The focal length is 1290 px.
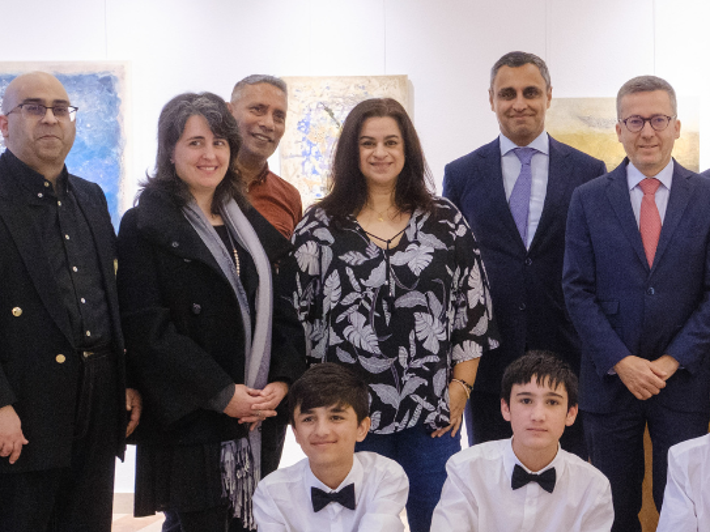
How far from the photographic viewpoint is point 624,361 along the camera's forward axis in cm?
378

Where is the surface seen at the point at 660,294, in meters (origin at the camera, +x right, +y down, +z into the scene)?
(0.92, 0.09, 3.82)

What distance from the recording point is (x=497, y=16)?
22.6 ft

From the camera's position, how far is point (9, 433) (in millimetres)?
3278

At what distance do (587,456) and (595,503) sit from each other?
2.16ft

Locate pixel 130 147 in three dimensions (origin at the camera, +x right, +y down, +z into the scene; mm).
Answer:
(-1224, -645, 7256)

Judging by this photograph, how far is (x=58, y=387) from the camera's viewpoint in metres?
3.39

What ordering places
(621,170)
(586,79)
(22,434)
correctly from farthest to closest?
1. (586,79)
2. (621,170)
3. (22,434)

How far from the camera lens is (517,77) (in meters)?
4.20

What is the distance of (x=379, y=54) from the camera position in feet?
23.0

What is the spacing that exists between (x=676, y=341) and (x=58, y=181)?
6.04 feet

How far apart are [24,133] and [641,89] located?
1.80 metres

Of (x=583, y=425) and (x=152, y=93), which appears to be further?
(x=152, y=93)

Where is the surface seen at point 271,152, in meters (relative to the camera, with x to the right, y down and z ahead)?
(-0.28, -0.38, 4.47)

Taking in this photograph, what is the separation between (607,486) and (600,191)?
0.97 metres

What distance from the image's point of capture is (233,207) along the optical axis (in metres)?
3.83

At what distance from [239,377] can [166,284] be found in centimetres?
34

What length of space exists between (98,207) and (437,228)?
97cm

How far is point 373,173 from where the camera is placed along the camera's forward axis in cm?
387

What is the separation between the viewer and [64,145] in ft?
11.6

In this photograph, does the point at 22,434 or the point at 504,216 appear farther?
the point at 504,216

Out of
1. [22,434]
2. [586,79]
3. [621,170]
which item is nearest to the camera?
[22,434]

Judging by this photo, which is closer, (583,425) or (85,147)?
(583,425)
